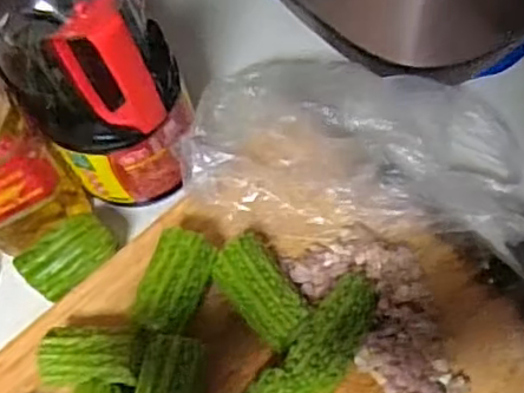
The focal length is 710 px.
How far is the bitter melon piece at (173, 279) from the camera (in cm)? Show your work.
Endpoints: (197, 231), (154, 331)
True span ~ 7.3 cm
Span in the image = sqrt((197 - 154)**2 + (331 - 231)**2) = 109 px
Distance = focal length * true span / span in the image = 710 * 7.3 / 109 = 47.6 cm
